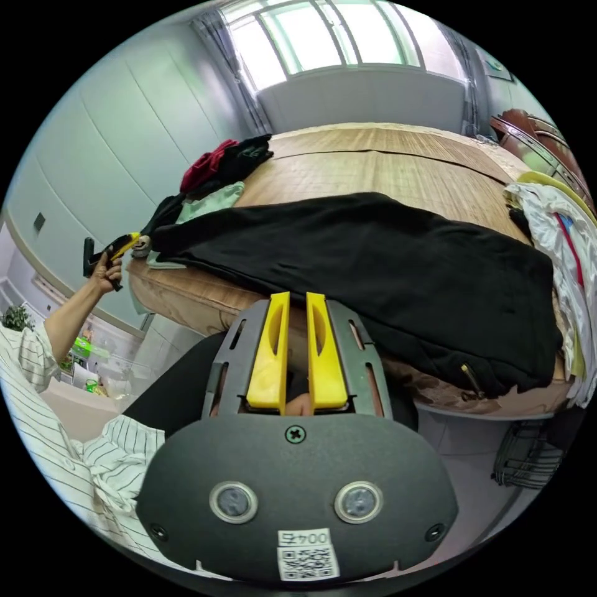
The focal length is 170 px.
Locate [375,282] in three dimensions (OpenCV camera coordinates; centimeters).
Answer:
(11.8, -3.0, 24.3)

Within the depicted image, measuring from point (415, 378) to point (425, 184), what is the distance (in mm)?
532

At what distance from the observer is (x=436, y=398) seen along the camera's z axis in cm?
20.8

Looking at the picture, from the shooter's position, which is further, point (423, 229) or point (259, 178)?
point (259, 178)

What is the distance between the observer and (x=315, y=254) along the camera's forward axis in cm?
30.6

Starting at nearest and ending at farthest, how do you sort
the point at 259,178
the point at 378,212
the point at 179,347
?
the point at 378,212 < the point at 259,178 < the point at 179,347

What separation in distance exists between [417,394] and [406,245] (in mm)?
254

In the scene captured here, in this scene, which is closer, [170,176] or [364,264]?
[364,264]

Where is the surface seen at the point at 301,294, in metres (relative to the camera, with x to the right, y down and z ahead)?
(0.007, -0.013, 0.267)

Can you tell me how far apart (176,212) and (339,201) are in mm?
735

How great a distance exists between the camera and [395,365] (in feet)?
0.662

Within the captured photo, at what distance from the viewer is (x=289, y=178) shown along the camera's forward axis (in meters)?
0.556

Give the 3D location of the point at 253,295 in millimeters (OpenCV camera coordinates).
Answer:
(-79, -13, 312)

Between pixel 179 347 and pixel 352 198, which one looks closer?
pixel 352 198

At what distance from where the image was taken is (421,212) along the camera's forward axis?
26.1 centimetres

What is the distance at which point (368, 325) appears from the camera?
213 millimetres

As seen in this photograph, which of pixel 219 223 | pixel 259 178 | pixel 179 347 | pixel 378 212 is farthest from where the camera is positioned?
pixel 179 347

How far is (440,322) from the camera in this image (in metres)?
0.179

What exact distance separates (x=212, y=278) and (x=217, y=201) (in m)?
0.470

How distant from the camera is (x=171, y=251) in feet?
1.639

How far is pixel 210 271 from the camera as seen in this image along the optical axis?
371 millimetres

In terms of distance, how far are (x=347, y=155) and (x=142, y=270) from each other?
1030 mm

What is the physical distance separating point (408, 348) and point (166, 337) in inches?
65.36
